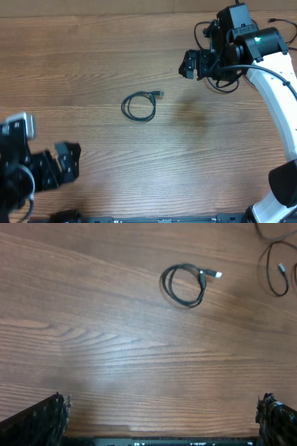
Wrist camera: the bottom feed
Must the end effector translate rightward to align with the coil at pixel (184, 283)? Yes.
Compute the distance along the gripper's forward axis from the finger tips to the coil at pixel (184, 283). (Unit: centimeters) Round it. About 44 centimeters.
